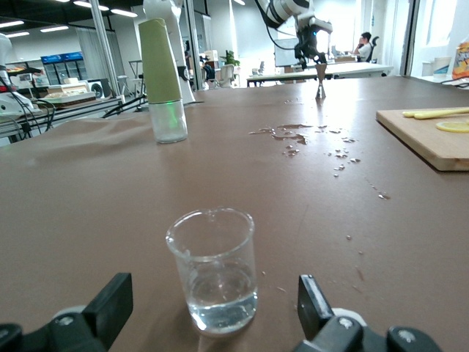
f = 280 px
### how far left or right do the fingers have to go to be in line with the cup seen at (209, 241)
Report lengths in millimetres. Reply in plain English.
Roughly 6 millimetres to the left for the cup seen at (209, 241).

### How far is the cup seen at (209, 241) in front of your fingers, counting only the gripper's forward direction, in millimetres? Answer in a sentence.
That'd be 21 millimetres.

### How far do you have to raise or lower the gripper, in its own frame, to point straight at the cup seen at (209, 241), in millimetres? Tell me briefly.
Roughly 16 millimetres up.

